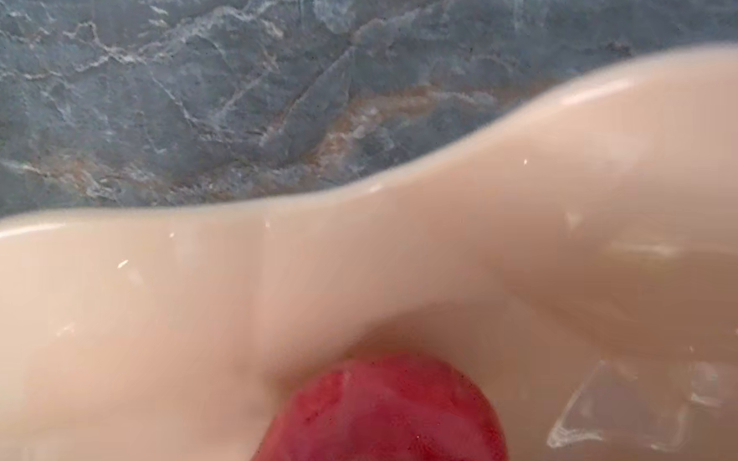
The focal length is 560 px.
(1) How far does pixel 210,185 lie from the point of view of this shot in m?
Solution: 0.139
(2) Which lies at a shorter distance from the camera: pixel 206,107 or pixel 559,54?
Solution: pixel 559,54
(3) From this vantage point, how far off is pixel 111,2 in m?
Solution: 0.140
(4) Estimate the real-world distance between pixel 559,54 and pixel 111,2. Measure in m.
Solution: 0.109
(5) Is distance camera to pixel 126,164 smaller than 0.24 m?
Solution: yes
